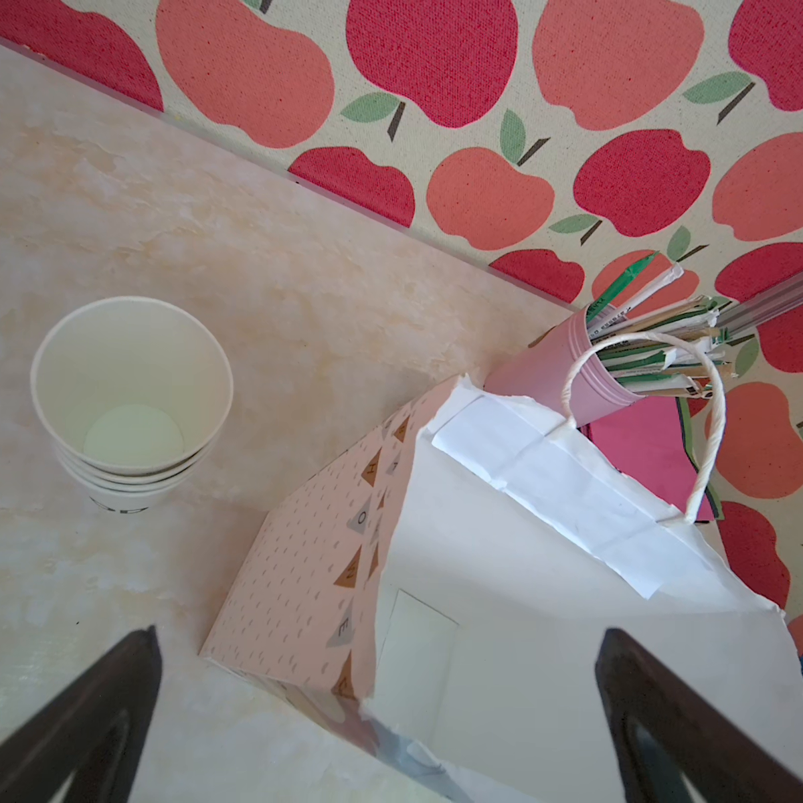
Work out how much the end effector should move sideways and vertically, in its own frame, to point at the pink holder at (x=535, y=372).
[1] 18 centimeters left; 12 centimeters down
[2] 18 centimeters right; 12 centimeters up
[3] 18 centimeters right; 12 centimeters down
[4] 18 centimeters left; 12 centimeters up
[3] 18 centimeters right; 12 centimeters down
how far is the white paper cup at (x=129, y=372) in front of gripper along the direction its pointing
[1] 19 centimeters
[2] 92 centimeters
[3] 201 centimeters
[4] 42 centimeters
[1] 19 centimeters
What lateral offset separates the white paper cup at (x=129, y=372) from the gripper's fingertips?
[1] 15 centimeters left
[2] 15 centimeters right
[1] 15 centimeters left
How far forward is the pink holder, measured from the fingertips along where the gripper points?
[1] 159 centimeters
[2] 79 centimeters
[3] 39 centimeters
[3] 39 centimeters
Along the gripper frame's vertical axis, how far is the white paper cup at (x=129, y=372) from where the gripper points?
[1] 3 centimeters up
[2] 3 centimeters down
[2] 3 centimeters down
